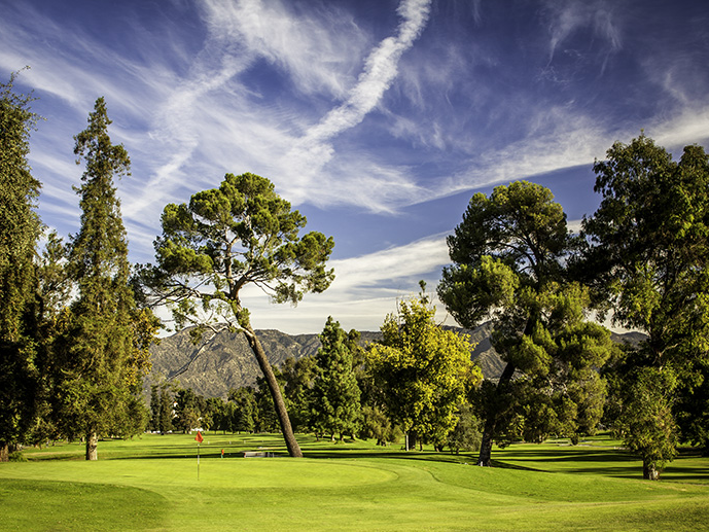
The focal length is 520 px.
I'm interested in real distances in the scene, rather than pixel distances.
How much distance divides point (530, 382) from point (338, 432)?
114 feet

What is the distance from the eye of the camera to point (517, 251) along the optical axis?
32314mm

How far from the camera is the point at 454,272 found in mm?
32071

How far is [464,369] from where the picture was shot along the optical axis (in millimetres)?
26240

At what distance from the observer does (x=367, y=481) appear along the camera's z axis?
63.7 ft

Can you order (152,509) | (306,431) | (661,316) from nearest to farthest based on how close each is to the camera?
(152,509)
(661,316)
(306,431)

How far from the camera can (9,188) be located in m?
20.4

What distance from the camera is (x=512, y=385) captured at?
29.5 metres

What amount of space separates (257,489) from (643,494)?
14772 mm

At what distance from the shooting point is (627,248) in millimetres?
28623

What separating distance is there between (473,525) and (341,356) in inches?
1809

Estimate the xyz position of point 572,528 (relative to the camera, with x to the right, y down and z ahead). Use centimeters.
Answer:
(520, 625, 1222)

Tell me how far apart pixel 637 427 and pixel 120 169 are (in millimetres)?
32746

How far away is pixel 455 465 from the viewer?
2406 cm

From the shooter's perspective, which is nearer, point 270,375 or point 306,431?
point 270,375

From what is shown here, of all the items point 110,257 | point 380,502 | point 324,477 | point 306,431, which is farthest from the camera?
point 306,431

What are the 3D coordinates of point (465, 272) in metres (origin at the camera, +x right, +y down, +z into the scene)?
(6.73, 0.38, 31.17)

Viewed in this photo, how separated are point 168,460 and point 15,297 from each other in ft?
46.5

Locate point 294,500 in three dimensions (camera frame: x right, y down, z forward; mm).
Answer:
(-1827, 7222, 16011)

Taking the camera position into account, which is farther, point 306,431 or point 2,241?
point 306,431

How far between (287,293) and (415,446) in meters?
46.3

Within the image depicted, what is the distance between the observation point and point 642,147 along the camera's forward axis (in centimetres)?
2782
